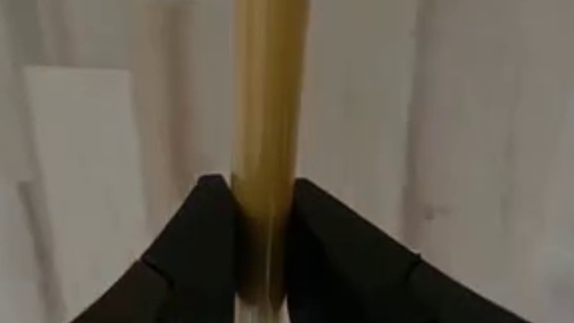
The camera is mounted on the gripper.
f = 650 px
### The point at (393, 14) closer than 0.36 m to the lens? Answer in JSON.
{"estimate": true}

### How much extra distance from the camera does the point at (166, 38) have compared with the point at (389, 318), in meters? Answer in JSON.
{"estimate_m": 0.143}

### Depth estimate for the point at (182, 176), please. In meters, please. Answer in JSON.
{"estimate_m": 0.237}

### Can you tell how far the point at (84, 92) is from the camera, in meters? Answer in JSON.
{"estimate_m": 0.224}

